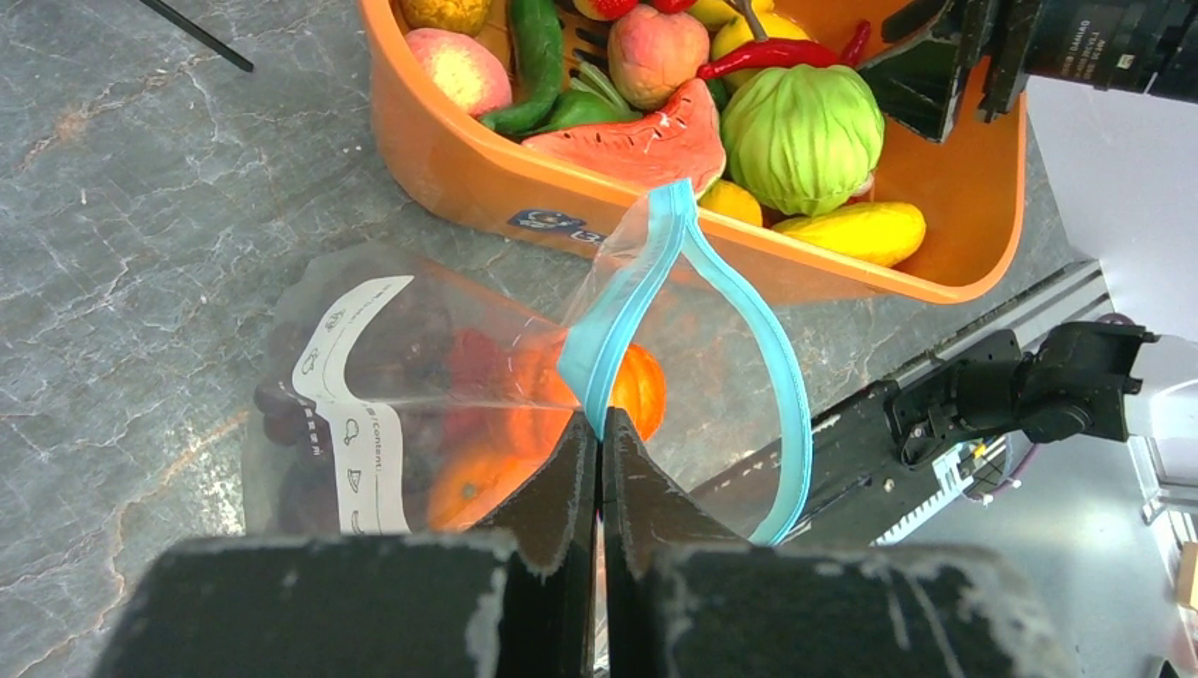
Report the depth value at the green bumpy fruit at (800, 126). Report lengths in mm. Digits only.
334
Report the depth value at the watermelon slice at (659, 149). Report lengths in mm. Digits only.
338
What's the green bumpy fruit at (800, 126)'s width? Report lengths in mm. Digits only.
90
